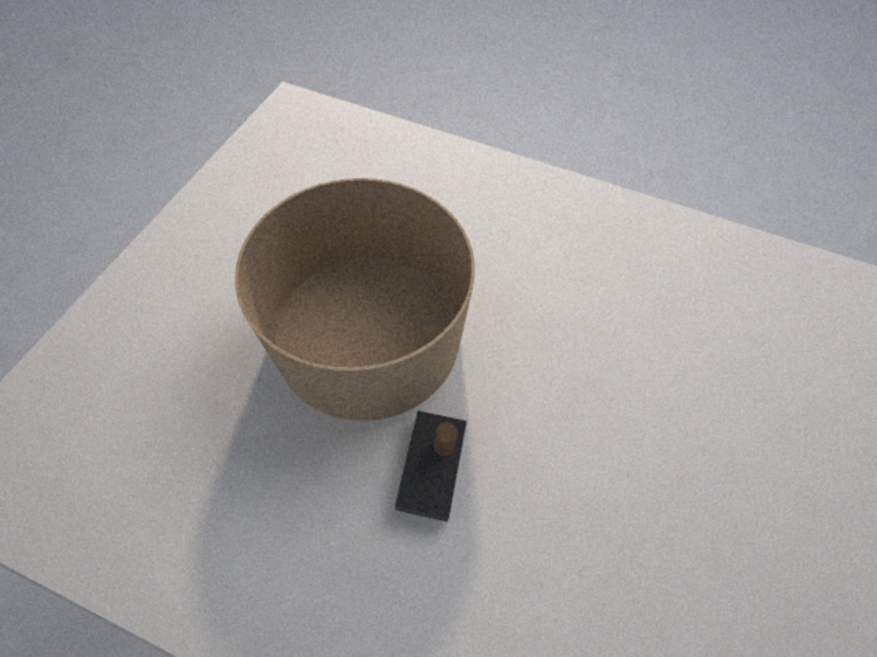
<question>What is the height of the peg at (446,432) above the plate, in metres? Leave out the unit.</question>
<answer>0.034</answer>
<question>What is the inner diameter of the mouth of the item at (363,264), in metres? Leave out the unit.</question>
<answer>0.164</answer>
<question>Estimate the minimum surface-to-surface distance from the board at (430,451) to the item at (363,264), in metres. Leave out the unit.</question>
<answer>0.009</answer>
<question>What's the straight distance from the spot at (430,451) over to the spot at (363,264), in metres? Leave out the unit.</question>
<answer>0.192</answer>
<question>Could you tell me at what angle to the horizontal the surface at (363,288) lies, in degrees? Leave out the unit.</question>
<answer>0</answer>
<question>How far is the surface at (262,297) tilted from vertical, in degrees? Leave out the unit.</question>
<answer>1</answer>
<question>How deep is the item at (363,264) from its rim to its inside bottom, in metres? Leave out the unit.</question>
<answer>0.095</answer>
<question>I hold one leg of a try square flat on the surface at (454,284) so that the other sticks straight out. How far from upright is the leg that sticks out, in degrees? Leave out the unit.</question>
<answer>88</answer>
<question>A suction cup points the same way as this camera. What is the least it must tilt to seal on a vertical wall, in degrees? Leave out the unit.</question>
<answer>60</answer>
